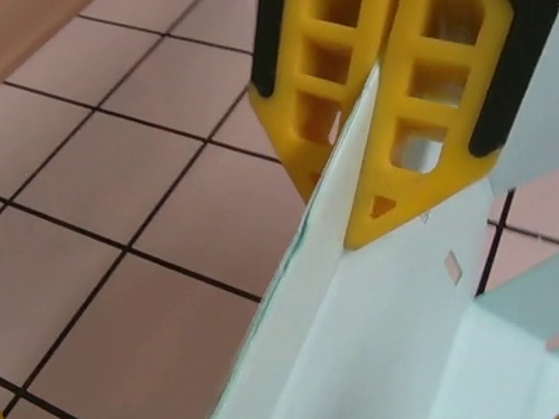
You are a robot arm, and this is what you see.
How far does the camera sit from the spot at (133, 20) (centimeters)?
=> 49.7 centimeters
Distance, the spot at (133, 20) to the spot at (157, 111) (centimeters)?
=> 13.0 centimeters
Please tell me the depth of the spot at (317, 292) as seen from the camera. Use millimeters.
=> 113 millimeters
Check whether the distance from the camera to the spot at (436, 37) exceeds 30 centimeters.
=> no
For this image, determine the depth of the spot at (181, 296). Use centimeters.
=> 31.3 centimeters
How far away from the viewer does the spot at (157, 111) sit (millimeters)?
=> 417 millimeters
